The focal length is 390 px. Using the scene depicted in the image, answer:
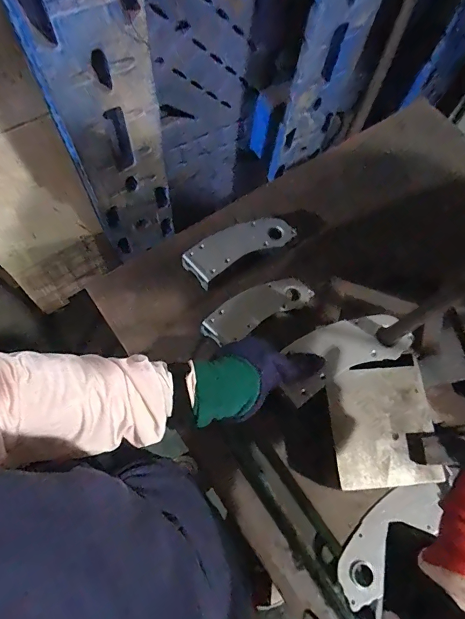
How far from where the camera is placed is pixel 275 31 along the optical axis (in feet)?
2.360

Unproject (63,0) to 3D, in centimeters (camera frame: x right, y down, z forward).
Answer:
(-18.0, -32.8, 41.4)

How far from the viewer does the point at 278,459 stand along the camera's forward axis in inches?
19.73

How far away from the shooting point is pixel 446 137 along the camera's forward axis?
78.3 cm

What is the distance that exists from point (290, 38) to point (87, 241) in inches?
27.05

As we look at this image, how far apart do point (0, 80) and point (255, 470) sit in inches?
27.77

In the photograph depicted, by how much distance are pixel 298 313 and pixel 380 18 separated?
546 mm

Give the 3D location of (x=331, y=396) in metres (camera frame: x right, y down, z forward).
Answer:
(0.113, 0.099, 0.445)

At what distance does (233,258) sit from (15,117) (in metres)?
0.460

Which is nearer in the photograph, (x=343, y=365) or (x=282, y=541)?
(x=343, y=365)

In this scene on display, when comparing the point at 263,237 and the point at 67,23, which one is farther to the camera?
the point at 263,237

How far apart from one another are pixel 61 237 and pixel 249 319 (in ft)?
2.120

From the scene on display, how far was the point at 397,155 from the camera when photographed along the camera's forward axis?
0.760 m

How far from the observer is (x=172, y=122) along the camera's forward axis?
817 millimetres

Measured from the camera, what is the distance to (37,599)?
0.584ft

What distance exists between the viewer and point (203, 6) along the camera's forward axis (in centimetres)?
62.2

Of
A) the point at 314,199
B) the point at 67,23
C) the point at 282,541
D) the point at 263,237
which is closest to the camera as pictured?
the point at 67,23

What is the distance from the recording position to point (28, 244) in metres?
0.942

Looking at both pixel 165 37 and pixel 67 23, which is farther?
pixel 165 37

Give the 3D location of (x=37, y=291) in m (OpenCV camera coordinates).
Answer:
(-0.566, -0.052, 1.132)

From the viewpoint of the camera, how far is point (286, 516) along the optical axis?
1.629ft

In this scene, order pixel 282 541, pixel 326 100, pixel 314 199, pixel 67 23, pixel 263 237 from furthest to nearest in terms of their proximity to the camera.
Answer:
pixel 326 100
pixel 314 199
pixel 263 237
pixel 282 541
pixel 67 23

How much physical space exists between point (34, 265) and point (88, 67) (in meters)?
0.675
